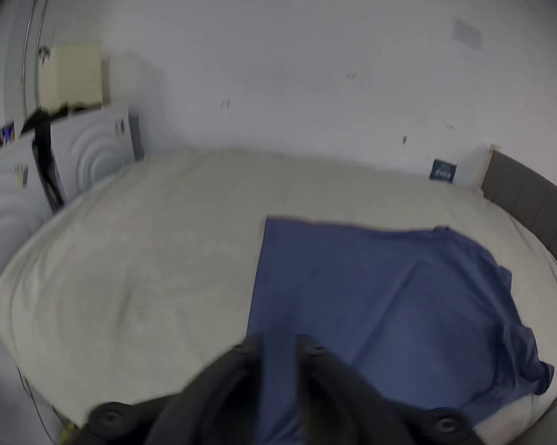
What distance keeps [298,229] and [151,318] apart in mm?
339

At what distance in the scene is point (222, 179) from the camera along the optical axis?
71.7 cm

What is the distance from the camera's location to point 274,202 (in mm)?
587

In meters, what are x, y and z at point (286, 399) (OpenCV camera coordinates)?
(0.008, 0.203, 0.192)

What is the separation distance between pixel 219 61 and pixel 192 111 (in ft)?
1.057

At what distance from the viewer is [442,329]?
0.264m

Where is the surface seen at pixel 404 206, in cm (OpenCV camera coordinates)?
(41.1, -6.0, 63.1)

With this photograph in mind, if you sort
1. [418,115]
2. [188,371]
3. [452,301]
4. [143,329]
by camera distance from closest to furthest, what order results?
[188,371], [143,329], [452,301], [418,115]

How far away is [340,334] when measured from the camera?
0.270 meters

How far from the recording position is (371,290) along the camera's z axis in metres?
0.340

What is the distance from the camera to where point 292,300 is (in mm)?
319

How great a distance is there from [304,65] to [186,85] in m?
0.650

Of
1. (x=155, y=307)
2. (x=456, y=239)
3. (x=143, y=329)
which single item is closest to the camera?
(x=143, y=329)

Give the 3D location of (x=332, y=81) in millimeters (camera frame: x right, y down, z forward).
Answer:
(262, -711, 915)

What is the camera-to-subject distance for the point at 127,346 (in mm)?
222

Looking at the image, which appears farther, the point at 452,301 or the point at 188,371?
the point at 452,301

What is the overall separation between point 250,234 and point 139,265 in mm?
237

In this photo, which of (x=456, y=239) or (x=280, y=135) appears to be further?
(x=280, y=135)

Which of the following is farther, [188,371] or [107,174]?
[107,174]

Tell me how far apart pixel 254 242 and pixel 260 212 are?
11.7cm

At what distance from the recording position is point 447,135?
3.014 feet

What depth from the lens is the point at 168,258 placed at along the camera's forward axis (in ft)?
1.244

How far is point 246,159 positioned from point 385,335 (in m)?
0.858
